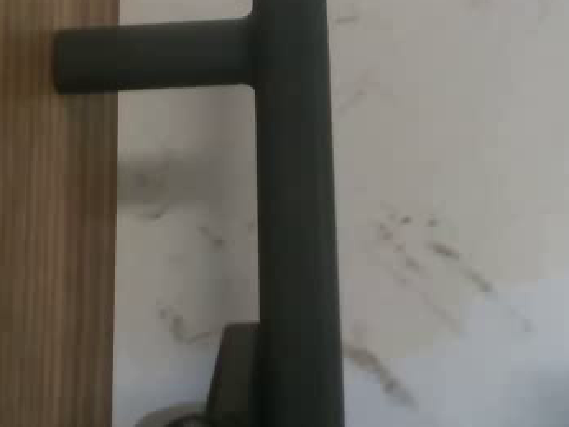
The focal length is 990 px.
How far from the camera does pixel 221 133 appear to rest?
0.266m

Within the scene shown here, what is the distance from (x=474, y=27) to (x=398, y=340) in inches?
3.43

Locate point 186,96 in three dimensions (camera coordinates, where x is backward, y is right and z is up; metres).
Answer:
(-0.269, -0.027, 0.032)

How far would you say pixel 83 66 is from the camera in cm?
18.8

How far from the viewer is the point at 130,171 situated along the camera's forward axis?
0.873 ft

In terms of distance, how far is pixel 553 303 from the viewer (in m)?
0.248

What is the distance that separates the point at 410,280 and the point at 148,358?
69 millimetres

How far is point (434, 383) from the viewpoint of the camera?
246 millimetres

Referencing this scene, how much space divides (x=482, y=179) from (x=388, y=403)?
62 millimetres

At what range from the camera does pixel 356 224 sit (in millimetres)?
257

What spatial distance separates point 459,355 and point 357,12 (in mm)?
96

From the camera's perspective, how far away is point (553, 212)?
0.253 m

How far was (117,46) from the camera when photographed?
18.9 cm

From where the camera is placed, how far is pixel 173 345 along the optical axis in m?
0.254

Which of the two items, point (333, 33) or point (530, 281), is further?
point (333, 33)

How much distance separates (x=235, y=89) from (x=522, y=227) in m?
0.084

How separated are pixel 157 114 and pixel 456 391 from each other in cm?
10.7

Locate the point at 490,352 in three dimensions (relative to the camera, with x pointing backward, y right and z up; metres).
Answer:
(-0.247, 0.051, -0.034)

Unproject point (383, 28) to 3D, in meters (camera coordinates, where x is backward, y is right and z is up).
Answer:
(-0.268, 0.027, 0.050)
